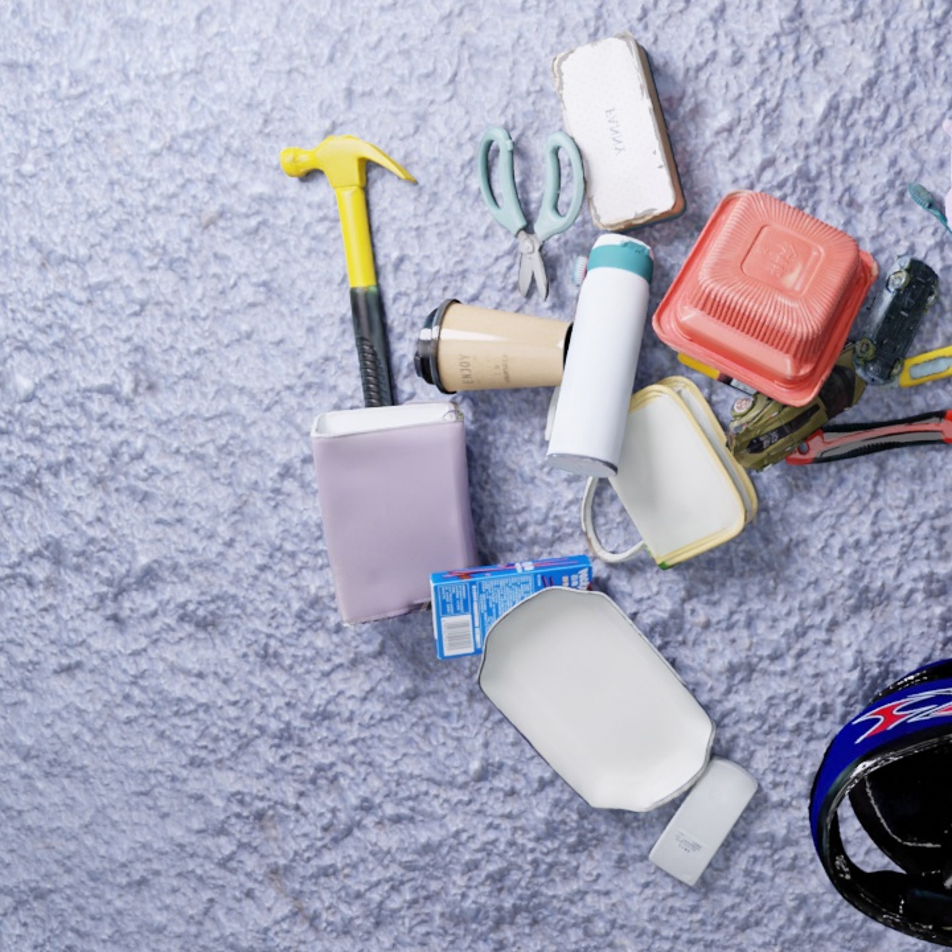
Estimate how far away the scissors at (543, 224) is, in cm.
116.0
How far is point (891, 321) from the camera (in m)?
1.096
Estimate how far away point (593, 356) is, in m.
1.087
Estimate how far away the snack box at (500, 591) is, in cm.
119.1
